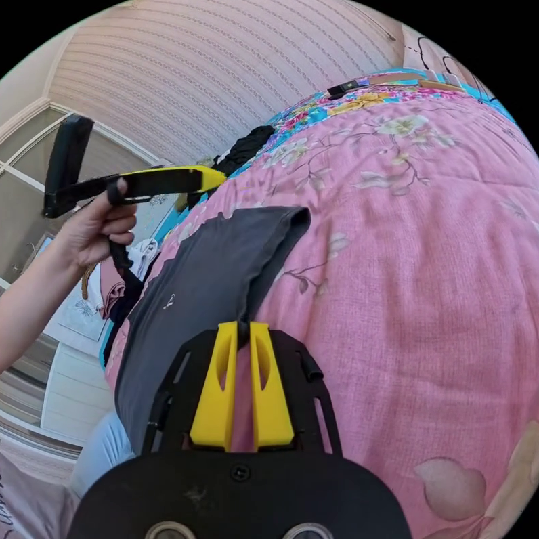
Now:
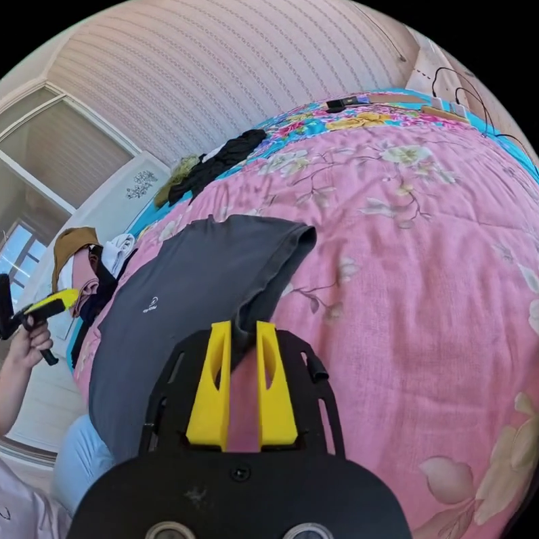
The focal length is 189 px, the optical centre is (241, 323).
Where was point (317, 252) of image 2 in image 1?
[312, 234]
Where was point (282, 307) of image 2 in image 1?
[273, 292]
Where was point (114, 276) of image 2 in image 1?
[140, 279]
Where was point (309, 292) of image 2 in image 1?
[300, 274]
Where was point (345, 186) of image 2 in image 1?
[340, 165]
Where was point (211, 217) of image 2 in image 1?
[221, 214]
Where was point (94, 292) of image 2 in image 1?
[121, 294]
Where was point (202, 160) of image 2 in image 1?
[216, 162]
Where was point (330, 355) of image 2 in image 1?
[312, 335]
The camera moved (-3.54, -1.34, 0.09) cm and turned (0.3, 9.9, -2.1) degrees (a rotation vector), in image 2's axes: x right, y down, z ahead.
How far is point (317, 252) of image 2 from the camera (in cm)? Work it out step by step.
In image 1: (312, 234)
Lens distortion: too large to triangulate
Estimated depth ≈ 17.1 cm
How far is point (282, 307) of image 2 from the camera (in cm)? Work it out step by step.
In image 1: (273, 292)
Lens distortion: small
Without the rotation = (273, 292) rotated by (-0.3, -9.9, 2.1) degrees = (241, 294)
Shift in x = 241 - 282 = -41 px
Pixels from centre = 241 - 241 = 0 px
Depth = (focal length × move right - pixels from centre × move ahead) / shift = (189 × (-3.54) - 0 × 0.09) / (-41) = (-669.06 - 0) / (-41) = -669.06 / (-41) = 16.3 cm
